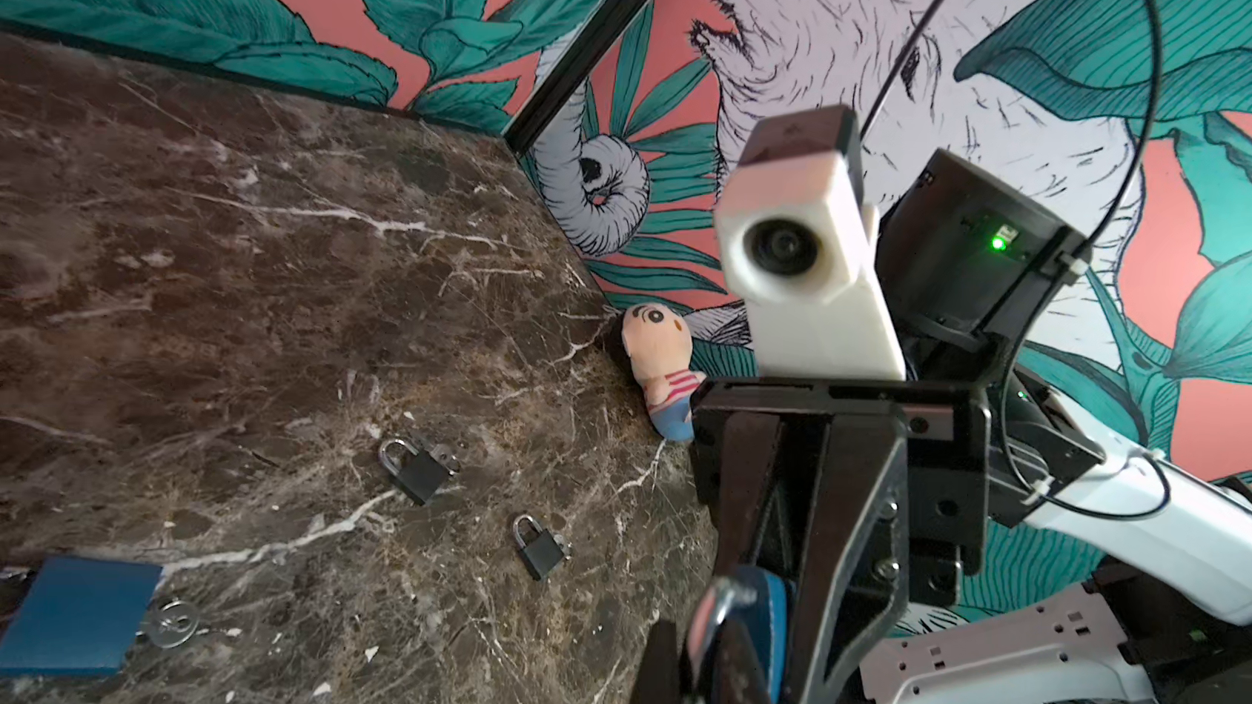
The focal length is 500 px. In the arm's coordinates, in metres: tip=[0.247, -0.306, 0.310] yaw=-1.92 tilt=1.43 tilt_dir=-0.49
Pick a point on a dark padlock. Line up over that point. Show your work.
Dark padlock: pixel (541, 551)
Going straight down, the gripper lands at: (692, 649)
Gap right in the picture ≈ 0.114 m, ignoring height (the point only appears left of the landing spot because of the viewpoint)
Gap up in the picture ≈ 0.200 m
Picture right, in the arm's axes = (cos(yaw), sin(yaw)) = (cos(-1.92), sin(-1.92)) = (-0.342, -0.940)
Picture up, in the arm's axes = (-sin(yaw), cos(yaw)) = (0.940, -0.342)
Move = gap right · picture right + gap up · picture up = 0.114 · (-0.342, -0.940) + 0.200 · (0.940, -0.342) = (0.149, -0.176) m
New position = tip + move = (0.247, -0.306) + (0.149, -0.176) = (0.396, -0.482) m
Distance to move = √(0.149² + (-0.176)²) = 0.231 m
Lined up to begin with (within 0.02 m)? 0.231 ≥ 0.02, so no
